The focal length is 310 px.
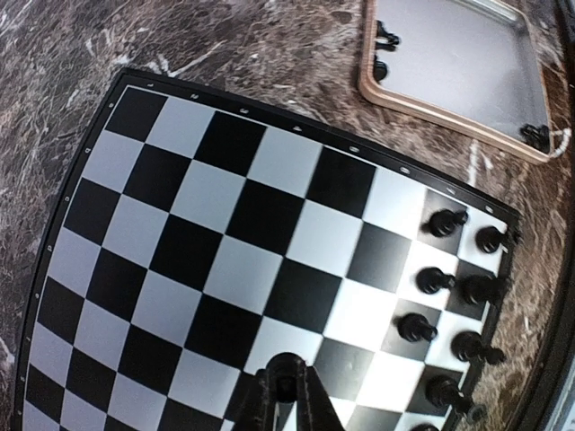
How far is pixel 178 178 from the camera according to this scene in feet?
0.52

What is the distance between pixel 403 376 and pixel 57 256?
0.689 feet

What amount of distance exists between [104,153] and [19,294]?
0.404 feet

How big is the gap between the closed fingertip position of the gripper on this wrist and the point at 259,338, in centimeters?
5.6

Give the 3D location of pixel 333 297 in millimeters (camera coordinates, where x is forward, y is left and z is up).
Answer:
(151, -27, -41)

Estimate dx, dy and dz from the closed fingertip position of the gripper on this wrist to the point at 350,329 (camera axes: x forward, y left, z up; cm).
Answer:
(5.6, -3.4, -0.4)

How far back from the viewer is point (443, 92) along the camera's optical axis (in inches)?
7.55

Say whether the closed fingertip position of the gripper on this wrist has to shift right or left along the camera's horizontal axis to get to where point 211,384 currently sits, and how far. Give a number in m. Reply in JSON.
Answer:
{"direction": "left", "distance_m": 0.038}

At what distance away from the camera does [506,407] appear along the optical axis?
0.16m

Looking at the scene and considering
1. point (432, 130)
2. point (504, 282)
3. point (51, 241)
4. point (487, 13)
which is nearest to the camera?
point (504, 282)

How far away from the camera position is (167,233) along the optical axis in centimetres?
15.3

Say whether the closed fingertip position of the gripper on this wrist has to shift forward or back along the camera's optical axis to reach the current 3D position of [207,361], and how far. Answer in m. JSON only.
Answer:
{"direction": "forward", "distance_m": 0.051}

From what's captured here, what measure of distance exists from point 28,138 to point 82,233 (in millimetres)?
109

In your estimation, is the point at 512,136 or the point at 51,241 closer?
the point at 51,241

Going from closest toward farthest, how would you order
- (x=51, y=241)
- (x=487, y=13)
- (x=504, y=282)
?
1. (x=504, y=282)
2. (x=51, y=241)
3. (x=487, y=13)

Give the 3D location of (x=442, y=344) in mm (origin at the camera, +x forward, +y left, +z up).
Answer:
(149, -92, -73)

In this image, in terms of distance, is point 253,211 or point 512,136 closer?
point 253,211

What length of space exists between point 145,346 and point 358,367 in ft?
0.37

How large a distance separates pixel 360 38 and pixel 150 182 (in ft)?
0.58

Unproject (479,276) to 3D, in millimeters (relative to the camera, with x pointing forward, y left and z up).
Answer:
(150, -115, -34)

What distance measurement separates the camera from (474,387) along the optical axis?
0.14m

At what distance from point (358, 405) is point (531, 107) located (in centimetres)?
27.2

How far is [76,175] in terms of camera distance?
0.16 metres

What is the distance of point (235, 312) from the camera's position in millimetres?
148

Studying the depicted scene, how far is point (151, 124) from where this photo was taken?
163 millimetres

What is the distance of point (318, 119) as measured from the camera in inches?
7.24
